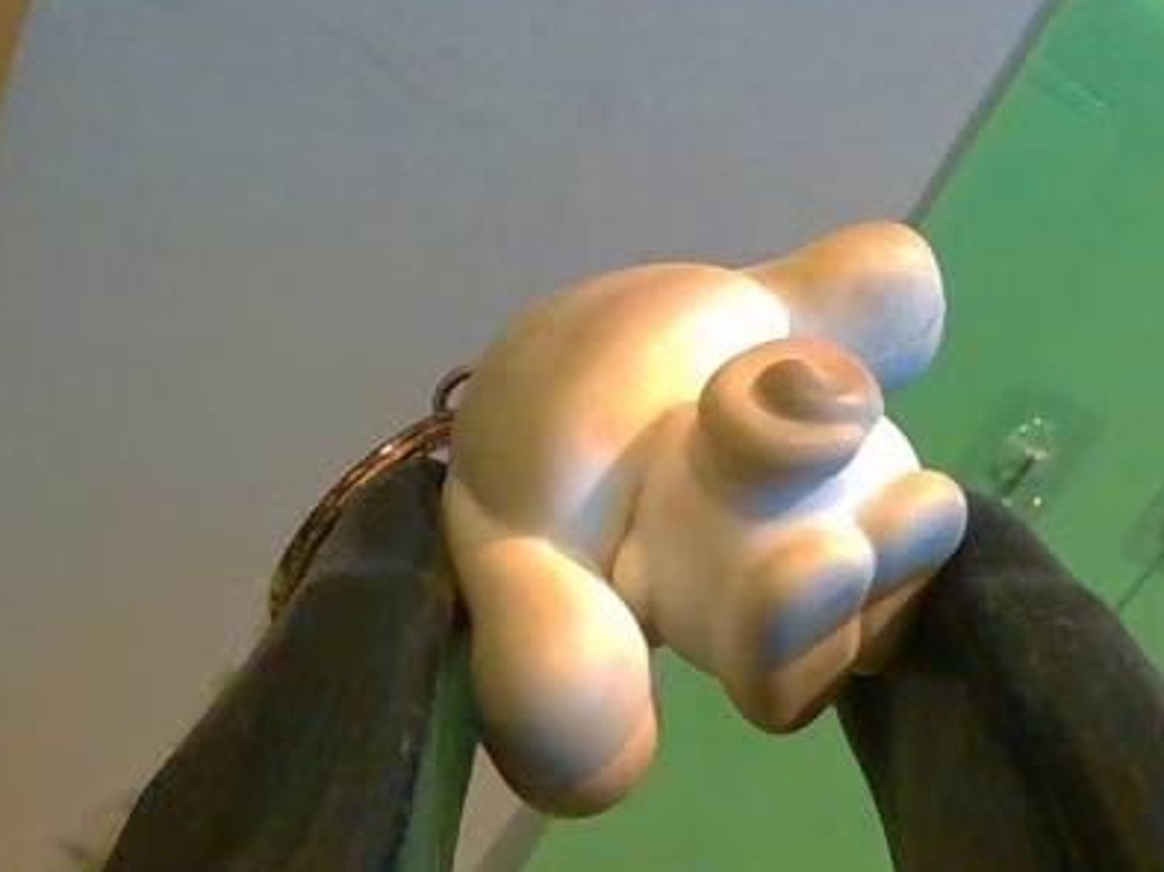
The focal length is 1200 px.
Query: Can I get the width of the figurine at pixel <688, 481>?
A: 3 centimetres
B: 2 centimetres
C: 6 centimetres
Result: A
Query: I'd like the distance from the camera to the figurine at pixel <688, 481>.
A: 16 centimetres
B: 4 centimetres
C: 8 centimetres
Result: C
